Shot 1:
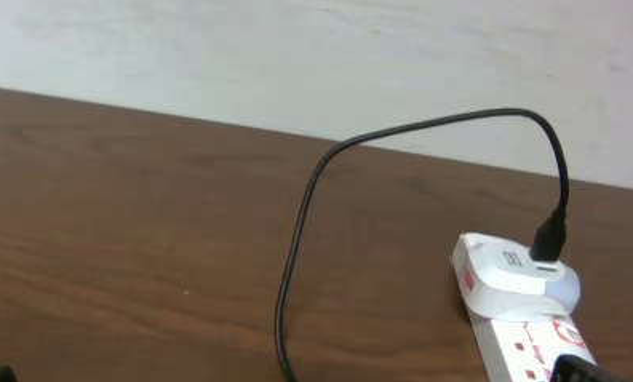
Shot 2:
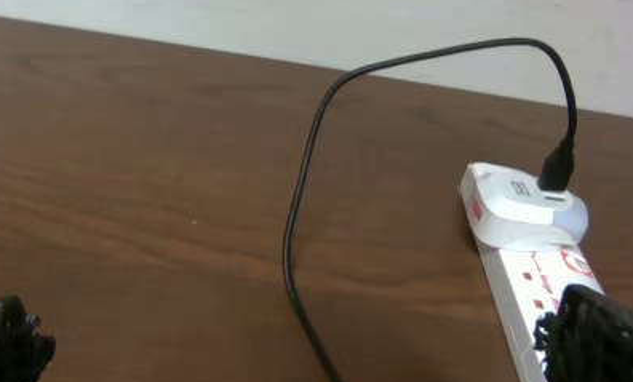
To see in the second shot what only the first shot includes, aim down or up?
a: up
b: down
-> a
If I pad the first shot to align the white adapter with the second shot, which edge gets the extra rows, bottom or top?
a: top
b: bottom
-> b
